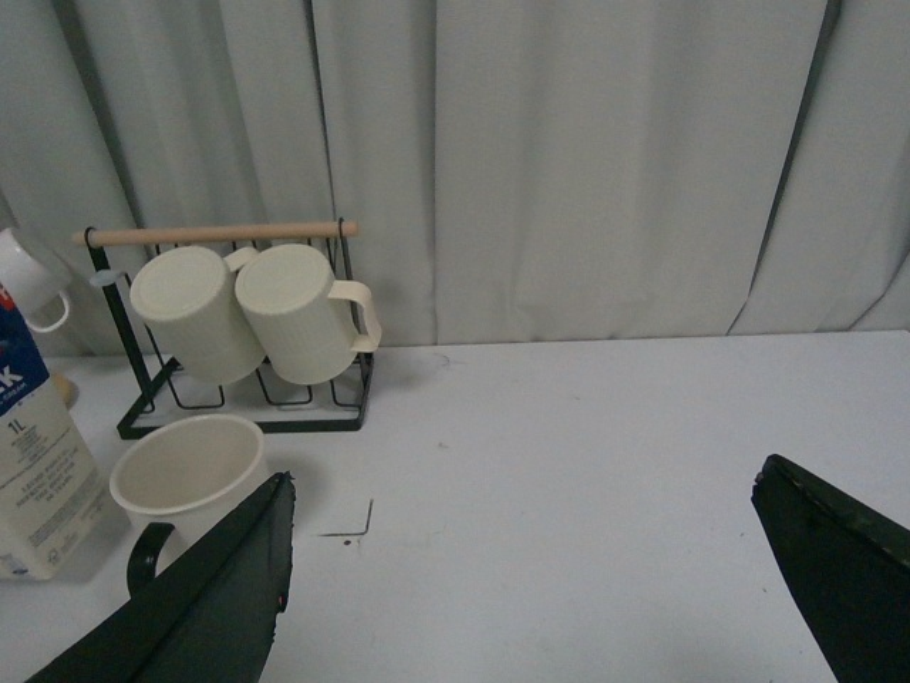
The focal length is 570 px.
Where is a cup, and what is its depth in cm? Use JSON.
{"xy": [186, 468], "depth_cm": 40.4}
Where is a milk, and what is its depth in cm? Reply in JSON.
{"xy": [36, 457], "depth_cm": 33.5}
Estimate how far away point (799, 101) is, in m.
0.49
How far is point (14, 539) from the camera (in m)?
0.33
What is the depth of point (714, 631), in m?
0.35
